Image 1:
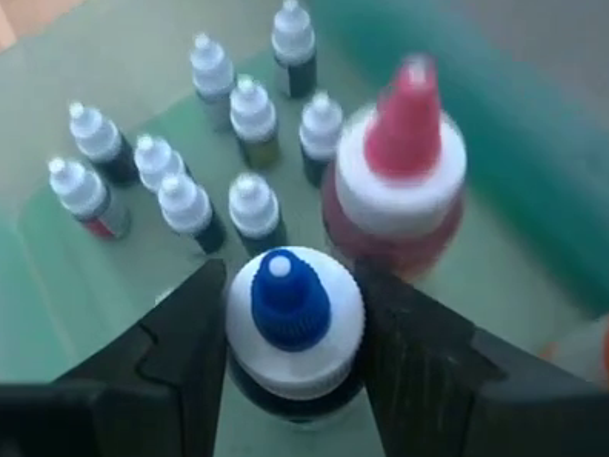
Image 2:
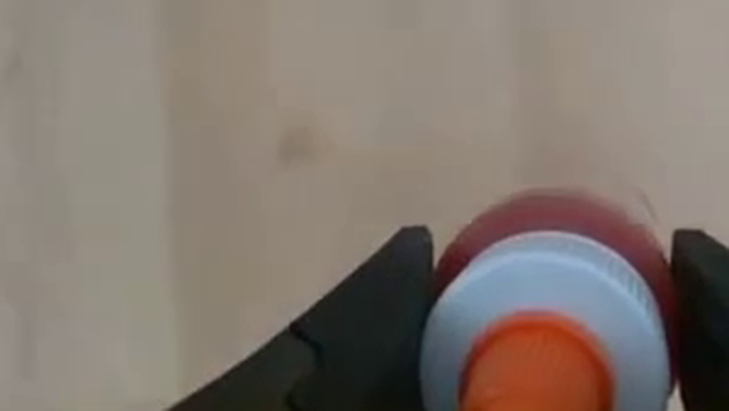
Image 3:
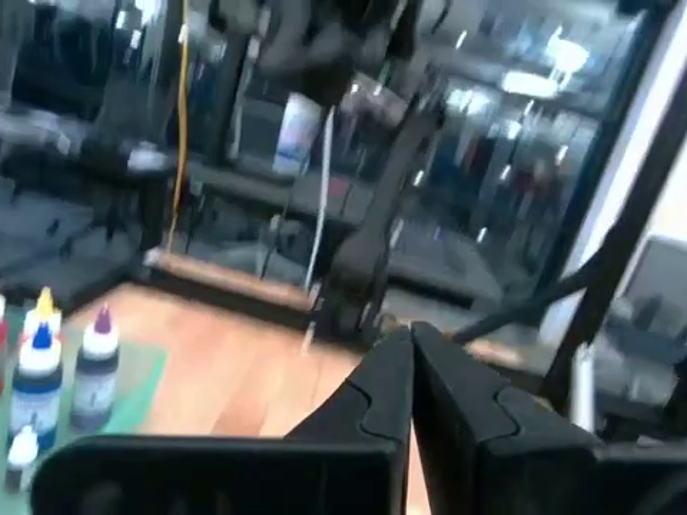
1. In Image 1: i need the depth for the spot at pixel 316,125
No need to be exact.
about 18 cm
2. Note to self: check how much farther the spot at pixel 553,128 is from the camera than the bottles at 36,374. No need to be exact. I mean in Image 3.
about 306 cm
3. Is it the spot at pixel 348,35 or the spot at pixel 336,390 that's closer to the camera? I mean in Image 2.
the spot at pixel 336,390
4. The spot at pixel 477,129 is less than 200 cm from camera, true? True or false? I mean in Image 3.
false
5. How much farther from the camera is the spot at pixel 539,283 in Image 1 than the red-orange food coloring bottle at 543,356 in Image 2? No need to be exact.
12 cm
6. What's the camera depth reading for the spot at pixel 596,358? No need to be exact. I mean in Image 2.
about 8 cm
